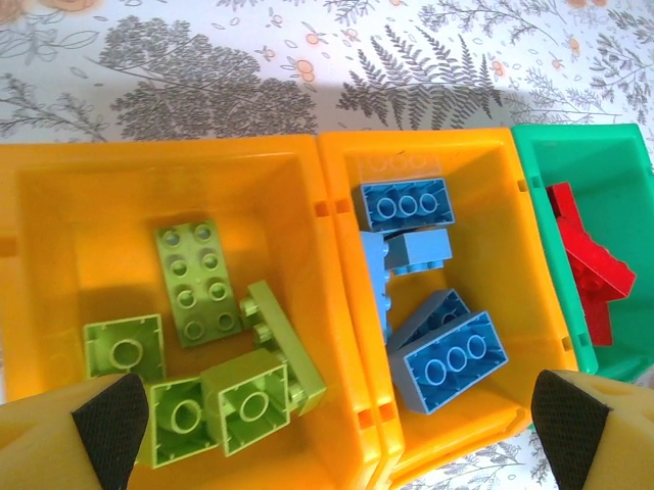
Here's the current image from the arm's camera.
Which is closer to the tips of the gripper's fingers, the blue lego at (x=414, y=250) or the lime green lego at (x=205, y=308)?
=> lime green lego
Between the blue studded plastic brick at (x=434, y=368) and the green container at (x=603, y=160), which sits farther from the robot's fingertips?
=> green container
